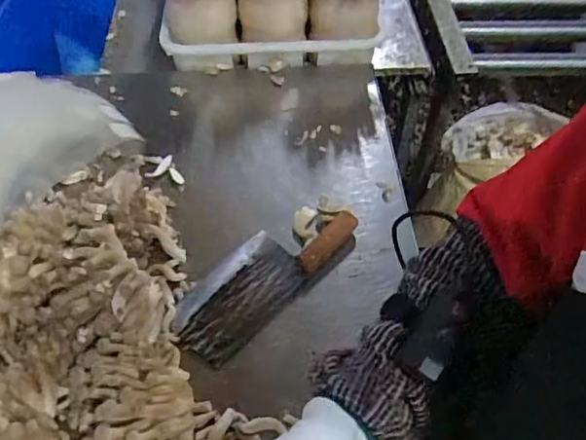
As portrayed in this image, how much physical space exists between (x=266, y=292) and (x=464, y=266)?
0.37 meters

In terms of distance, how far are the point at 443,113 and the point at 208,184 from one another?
65.6 cm

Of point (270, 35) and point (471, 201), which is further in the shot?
point (270, 35)

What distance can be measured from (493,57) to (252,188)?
0.67 meters

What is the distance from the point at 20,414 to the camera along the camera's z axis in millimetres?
593

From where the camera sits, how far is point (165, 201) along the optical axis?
0.86 meters

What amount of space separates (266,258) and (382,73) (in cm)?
54.3

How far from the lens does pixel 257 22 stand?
40.49 inches

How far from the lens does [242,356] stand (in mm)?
701

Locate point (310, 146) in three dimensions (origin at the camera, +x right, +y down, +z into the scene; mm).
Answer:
(29, -126, 961)

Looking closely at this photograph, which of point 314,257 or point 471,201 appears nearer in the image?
point 471,201

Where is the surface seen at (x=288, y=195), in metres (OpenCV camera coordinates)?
(-0.007, -0.040, 0.892)

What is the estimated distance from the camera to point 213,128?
3.362 feet

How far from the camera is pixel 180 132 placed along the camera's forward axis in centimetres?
100.9

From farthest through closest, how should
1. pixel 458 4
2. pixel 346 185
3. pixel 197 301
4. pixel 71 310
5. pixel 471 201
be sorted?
pixel 458 4
pixel 346 185
pixel 197 301
pixel 71 310
pixel 471 201

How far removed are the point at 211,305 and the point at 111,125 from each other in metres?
0.38

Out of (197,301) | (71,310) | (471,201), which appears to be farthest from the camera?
(197,301)

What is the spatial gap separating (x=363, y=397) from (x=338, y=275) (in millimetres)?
372

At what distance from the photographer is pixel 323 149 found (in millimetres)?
950

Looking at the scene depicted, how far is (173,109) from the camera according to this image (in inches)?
40.00

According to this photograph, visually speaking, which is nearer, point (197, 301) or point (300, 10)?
point (197, 301)

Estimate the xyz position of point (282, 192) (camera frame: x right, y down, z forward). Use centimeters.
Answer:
(-1.6, -4.5, 89.7)

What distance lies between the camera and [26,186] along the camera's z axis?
0.85 metres
